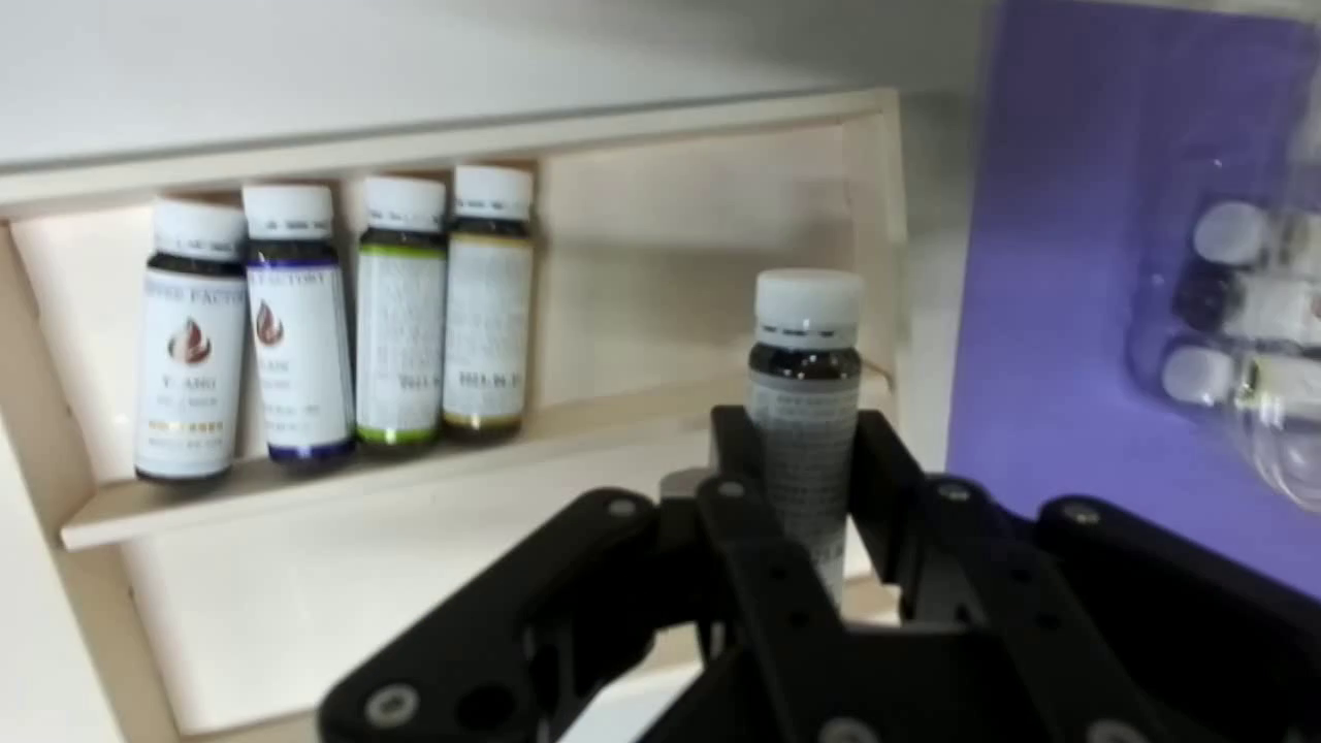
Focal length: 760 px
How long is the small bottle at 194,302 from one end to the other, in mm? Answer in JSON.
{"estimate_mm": 77}
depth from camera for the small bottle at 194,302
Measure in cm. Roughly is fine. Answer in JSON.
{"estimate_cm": 20}
